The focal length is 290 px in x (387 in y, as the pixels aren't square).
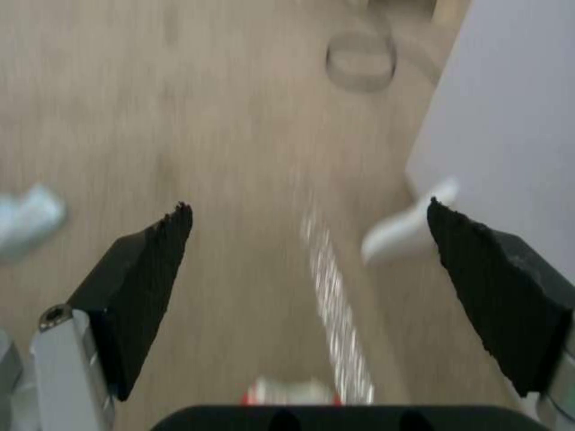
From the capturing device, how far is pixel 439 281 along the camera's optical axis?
0.516m

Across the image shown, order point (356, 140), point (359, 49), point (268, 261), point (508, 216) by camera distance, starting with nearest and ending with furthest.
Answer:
point (508, 216), point (268, 261), point (356, 140), point (359, 49)

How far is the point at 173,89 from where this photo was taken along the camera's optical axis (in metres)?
0.713

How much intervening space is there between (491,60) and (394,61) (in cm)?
53.2

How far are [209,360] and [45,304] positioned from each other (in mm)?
256

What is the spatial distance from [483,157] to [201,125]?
21.23 inches

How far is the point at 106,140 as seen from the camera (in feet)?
1.996

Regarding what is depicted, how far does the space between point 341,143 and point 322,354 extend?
0.370 m

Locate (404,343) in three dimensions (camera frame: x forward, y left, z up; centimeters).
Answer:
(45.6, -18.0, -15.3)

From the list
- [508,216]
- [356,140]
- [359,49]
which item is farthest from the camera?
[359,49]

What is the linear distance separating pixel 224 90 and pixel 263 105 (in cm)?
10.5

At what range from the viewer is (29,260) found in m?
0.465

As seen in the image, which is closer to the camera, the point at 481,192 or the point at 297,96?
the point at 481,192

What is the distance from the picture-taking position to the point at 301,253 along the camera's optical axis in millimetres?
523

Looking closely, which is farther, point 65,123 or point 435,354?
point 65,123

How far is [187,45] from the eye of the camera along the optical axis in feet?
2.668

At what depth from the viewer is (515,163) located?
355 mm

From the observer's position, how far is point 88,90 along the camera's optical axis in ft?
2.237

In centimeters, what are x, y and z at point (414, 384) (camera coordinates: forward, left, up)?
(42.8, -18.4, -18.9)

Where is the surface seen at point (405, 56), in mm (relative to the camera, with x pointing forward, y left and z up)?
(884, -351, 355)

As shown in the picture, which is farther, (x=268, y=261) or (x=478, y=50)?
(x=268, y=261)

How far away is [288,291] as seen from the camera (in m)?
0.486

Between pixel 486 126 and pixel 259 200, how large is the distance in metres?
0.374
